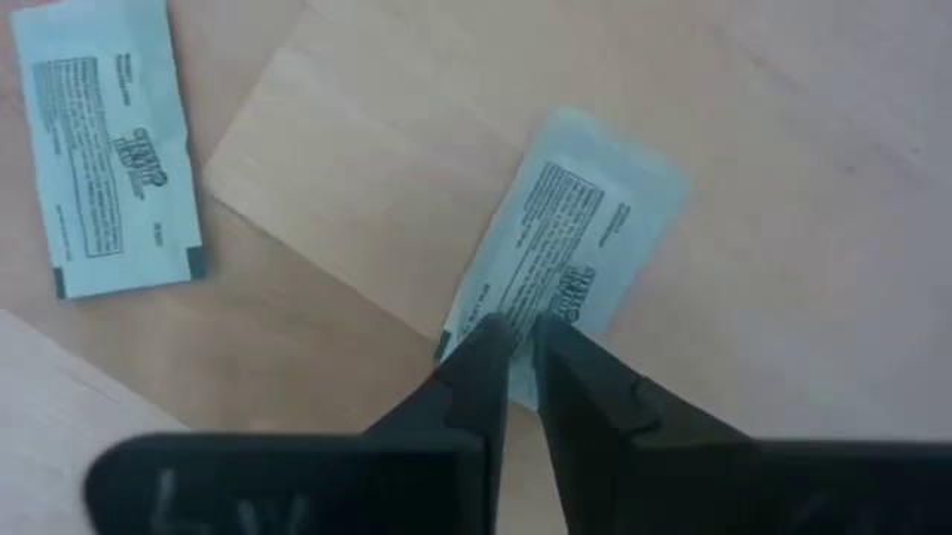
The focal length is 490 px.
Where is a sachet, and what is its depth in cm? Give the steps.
Position in the image: (573, 237)
Edges: (488, 226), (624, 295)
Size in the image = sqrt((624 - 488)**2 + (295 - 226)**2) = 153 px
Physical size ~ 3.2 cm
Distance from the camera = focal length * physical size / size in the image = 490 * 3.2 / 153 = 10.2 cm
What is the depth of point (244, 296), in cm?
9.9
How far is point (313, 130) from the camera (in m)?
0.096
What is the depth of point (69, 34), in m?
0.092
